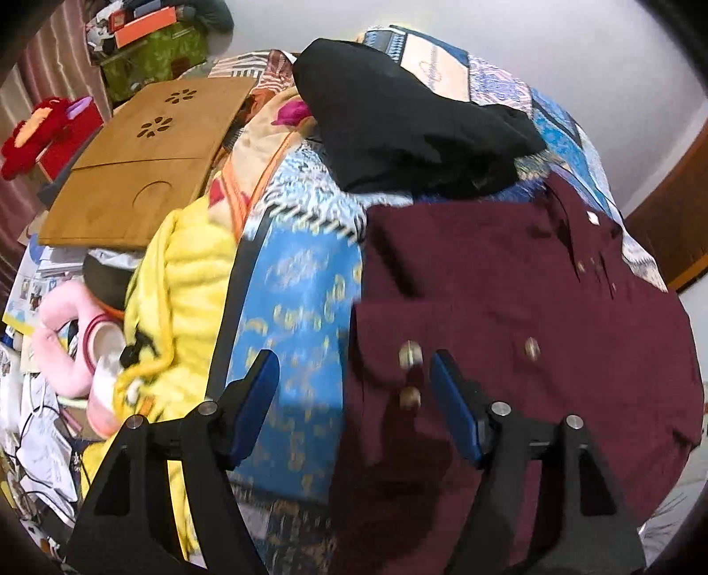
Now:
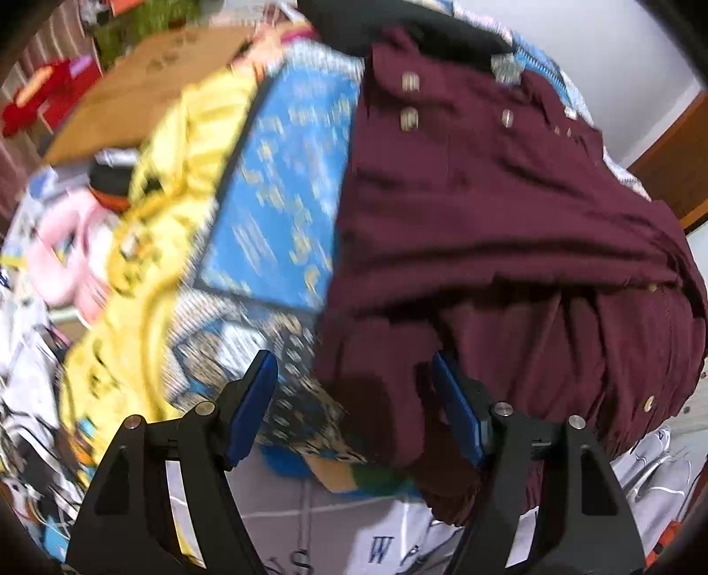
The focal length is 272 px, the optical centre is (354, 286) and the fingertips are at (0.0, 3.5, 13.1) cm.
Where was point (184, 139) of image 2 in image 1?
[166, 307]
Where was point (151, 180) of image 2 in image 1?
[141, 334]
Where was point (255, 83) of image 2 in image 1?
[233, 243]
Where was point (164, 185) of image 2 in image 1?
[156, 346]
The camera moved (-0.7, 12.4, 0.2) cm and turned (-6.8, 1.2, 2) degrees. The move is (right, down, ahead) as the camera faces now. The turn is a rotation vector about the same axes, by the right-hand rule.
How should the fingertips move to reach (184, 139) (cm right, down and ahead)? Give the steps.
Same point in image 1: (166, 307)
Lens distortion: too large to triangulate
Depth ~ 17.1 cm
Right of the camera ~ -14.2 cm
Down from the camera ~ -12.3 cm
From the fingertips = (right, down, depth) - fingertips = (-14.2, -12.3, 17.1) - (0.0, 3.5, 13.1) = (-14.2, -15.8, 4.0) cm
Would closing now pinch that exact spot? no
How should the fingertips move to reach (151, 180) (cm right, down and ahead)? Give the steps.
Same point in image 1: (141, 334)
Lens distortion: too large to triangulate
Depth ~ 18.1 cm
Right of the camera ~ -18.3 cm
Down from the camera ~ -9.6 cm
From the fingertips = (right, down, depth) - fingertips = (-18.3, -9.6, 18.1) - (0.0, 3.5, 13.1) = (-18.3, -13.1, 5.0) cm
Would closing now pinch that exact spot? no
